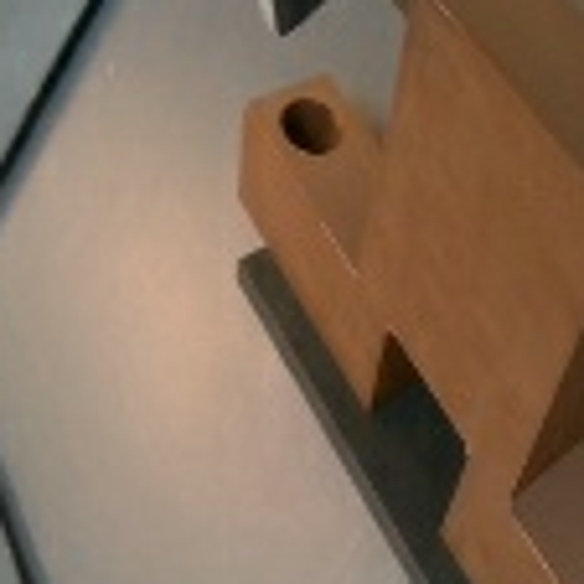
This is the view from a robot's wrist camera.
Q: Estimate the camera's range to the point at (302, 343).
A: 24.1 centimetres
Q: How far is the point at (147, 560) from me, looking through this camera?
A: 31.4 centimetres
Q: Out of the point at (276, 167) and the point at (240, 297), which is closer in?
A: the point at (276, 167)
